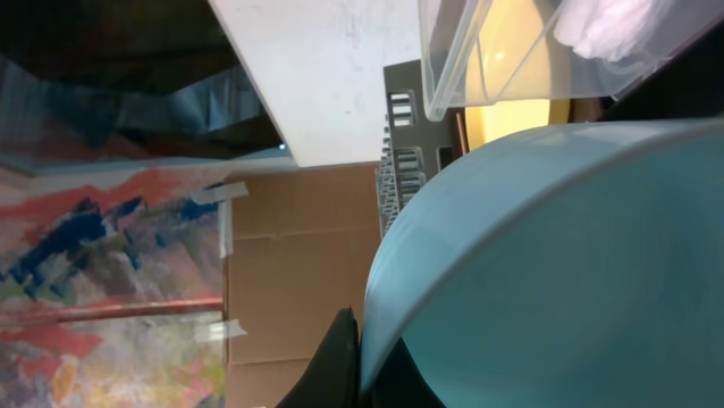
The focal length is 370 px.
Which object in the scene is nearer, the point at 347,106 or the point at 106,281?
the point at 347,106

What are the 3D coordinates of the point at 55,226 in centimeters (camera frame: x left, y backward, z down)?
(101.7, -119.9, 7.5)

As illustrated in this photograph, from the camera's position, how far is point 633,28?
0.470ft

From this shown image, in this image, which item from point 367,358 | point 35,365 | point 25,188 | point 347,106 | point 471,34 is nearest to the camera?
point 367,358

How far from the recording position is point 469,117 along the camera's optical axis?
417 millimetres

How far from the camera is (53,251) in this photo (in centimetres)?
118.2

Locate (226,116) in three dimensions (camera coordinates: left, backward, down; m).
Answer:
(0.406, -1.096, -0.262)

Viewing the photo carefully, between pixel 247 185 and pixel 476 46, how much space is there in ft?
3.780

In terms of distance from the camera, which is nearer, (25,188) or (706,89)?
(706,89)

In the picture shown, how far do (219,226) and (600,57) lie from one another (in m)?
1.181

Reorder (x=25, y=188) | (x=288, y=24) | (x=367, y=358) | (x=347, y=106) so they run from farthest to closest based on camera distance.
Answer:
(x=25, y=188) > (x=347, y=106) > (x=288, y=24) > (x=367, y=358)

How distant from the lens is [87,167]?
4.078 feet

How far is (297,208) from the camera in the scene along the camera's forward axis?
119.9 centimetres

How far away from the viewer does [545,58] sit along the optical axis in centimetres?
15.9

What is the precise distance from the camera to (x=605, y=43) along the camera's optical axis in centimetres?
15.2

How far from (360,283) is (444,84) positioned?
1.022 metres

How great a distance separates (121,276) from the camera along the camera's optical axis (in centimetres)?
116.2

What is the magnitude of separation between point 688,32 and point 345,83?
2.255 ft

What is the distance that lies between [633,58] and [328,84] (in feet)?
2.234

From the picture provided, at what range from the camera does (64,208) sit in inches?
47.72

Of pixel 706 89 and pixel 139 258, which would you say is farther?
pixel 139 258

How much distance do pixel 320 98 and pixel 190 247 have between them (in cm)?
68.5

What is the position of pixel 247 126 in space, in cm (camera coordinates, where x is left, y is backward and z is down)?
(35.1, -112.8, -23.8)
